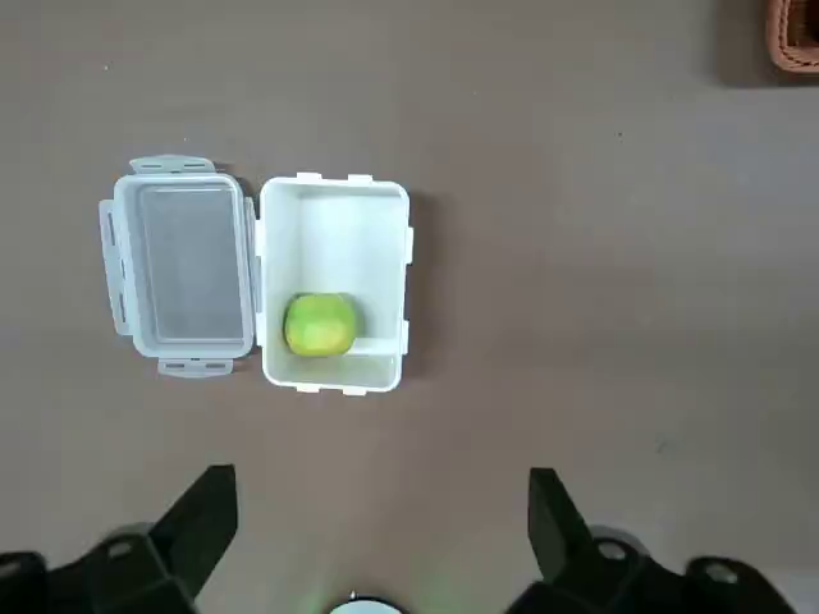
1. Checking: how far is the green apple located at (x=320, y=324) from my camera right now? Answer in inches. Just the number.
21.3
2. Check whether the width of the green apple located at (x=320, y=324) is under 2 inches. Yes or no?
No
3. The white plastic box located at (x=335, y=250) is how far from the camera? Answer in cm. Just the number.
60.2
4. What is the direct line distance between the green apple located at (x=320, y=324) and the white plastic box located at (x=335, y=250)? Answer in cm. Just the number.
10.8
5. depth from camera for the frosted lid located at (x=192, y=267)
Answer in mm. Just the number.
616
